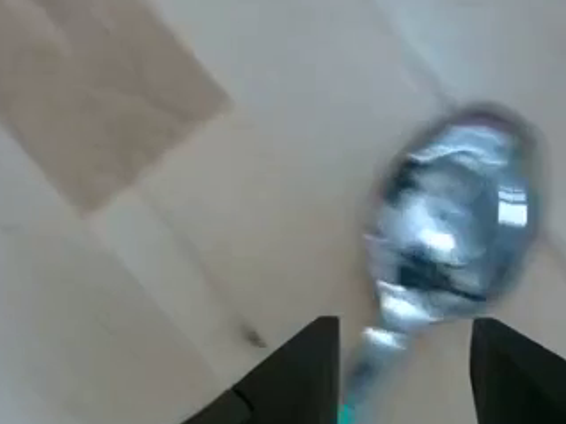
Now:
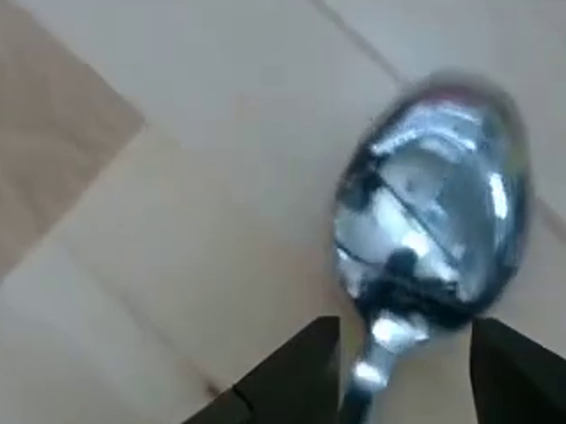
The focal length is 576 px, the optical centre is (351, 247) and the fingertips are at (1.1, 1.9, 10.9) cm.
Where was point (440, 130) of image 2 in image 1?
[473, 149]
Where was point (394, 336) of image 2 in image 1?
[408, 313]
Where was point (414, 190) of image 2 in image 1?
[443, 195]
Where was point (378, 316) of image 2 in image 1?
[395, 295]
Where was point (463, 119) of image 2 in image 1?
[494, 143]
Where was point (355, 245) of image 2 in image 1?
[386, 233]
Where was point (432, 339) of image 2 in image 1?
[439, 322]
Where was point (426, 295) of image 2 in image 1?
[442, 284]
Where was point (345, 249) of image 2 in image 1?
[379, 235]
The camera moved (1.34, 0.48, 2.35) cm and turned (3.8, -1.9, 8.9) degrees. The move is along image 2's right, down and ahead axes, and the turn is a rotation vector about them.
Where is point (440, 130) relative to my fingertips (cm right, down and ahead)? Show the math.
Same point in image 1: (473, 149)
Lens distortion: small
Without the rotation = (473, 149) rotated by (-3.8, 1.9, -8.9) degrees = (478, 168)
Shift in x = 478 − 440 = 38 px
Pixels from centre = 478 − 351 = 127 px
Depth = (focal length × move right − pixels from centre × move ahead) / shift = (576 × 1.34 − 127 × 2.35) / 38 = (771.84 − 298.45) / 38 = 473.39 / 38 = 12.5 cm
Right of the camera = (x − centre x) × depth / focal length = (440 − 351) × 12.5 / 576 = 1.9 cm
Down from the camera = (y − centre y) × depth / focal length = (130 − 247) × 12.5 / 576 = -2.5 cm
Offset = (right, down, depth) − fingertips = (1.9, -2.5, 12.5) − (1.1, 1.9, 10.9) = (0.8, -4.4, 1.6) cm
Would the fingertips close on that exact spot? no
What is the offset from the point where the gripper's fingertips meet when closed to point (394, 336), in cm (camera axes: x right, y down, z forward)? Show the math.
Same point in image 1: (408, 313)
Lens distortion: small
Without the rotation = (408, 313) rotated by (-3.8, 1.9, -8.9) degrees = (441, 341)
Shift in x = 441 − 394 = 47 px
Pixels from centre = 441 − 351 = 90 px
Depth = (focal length × move right − pixels from centre × move ahead) / shift = (576 × 1.34 − 90 × 2.35) / 47 = (771.84 − 211.5) / 47 = 560.34 / 47 = 11.9 cm
Right of the camera = (x − centre x) × depth / focal length = (394 − 351) × 11.9 / 576 = 0.9 cm
Down from the camera = (y − centre y) × depth / focal length = (336 − 247) × 11.9 / 576 = 1.8 cm
Offset = (right, down, depth) − fingertips = (0.9, 1.8, 11.9) − (1.1, 1.9, 10.9) = (-0.2, -0.1, 1.0) cm
Would the fingertips close on that exact spot? maybe
